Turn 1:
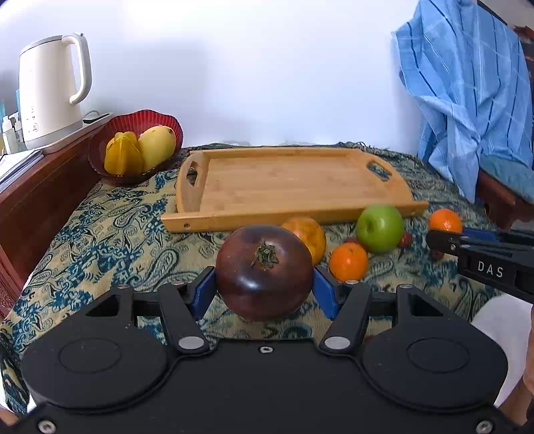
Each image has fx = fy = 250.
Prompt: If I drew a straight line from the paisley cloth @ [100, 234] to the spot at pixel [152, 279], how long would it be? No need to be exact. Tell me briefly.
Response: About 134 mm, straight-line.

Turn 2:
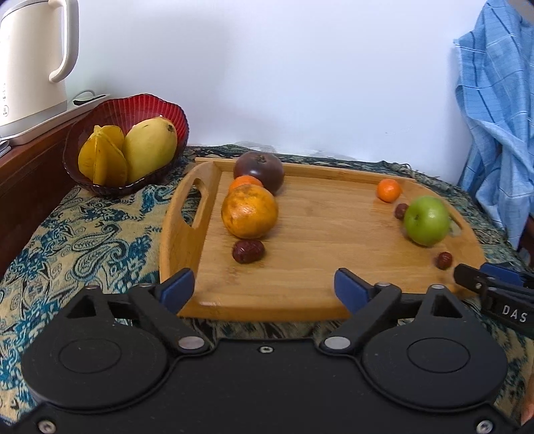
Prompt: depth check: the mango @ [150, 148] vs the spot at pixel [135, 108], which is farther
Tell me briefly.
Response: It's the spot at pixel [135, 108].

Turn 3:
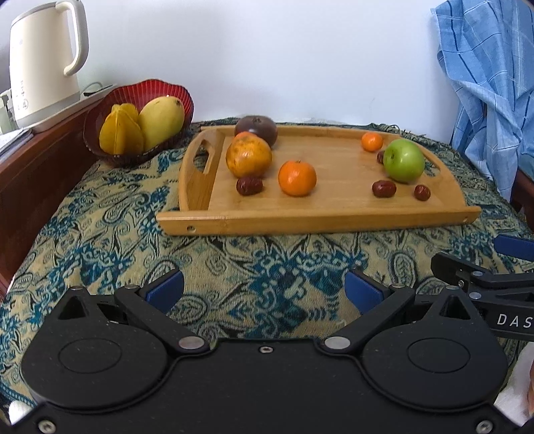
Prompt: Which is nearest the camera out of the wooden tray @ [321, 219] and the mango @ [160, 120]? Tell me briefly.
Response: The nearer one is the wooden tray.

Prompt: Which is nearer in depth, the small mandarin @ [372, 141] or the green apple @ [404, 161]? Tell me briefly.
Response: The closer one is the green apple.

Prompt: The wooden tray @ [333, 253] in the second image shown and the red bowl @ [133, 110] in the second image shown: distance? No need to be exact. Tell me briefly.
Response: Just about 413 mm.

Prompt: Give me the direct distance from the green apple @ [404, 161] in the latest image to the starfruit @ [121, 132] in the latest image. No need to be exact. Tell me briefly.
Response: roughly 397 mm

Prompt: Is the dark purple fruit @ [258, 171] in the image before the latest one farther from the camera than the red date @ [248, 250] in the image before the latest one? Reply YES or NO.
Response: YES.

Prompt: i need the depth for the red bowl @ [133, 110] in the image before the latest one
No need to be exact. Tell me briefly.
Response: I'd estimate 387 mm.

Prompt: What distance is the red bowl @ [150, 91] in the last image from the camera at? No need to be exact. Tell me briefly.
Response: It's 438 mm away.

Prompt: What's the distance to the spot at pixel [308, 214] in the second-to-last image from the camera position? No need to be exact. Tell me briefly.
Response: Roughly 295 mm.

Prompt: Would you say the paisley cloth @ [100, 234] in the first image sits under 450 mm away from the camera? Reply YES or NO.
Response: YES.

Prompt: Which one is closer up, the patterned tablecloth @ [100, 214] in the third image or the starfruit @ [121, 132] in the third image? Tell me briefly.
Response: Closer: the patterned tablecloth

